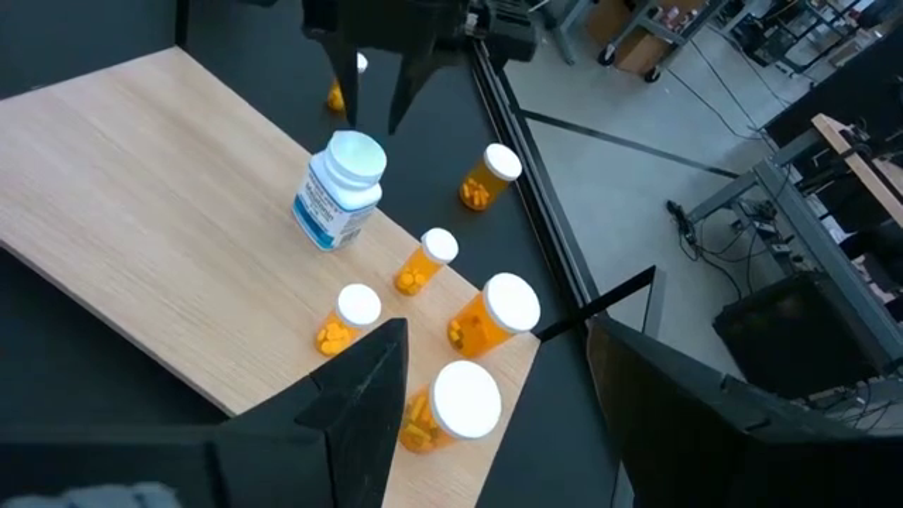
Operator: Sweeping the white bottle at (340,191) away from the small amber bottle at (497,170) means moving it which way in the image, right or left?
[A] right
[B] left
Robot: B
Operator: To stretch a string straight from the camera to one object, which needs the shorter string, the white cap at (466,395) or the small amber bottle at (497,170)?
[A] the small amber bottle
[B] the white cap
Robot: B
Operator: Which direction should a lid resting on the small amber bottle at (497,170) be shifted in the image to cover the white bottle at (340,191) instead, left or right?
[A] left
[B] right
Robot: A
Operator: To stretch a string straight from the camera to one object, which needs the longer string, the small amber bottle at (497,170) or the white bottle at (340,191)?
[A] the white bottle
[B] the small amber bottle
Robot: B
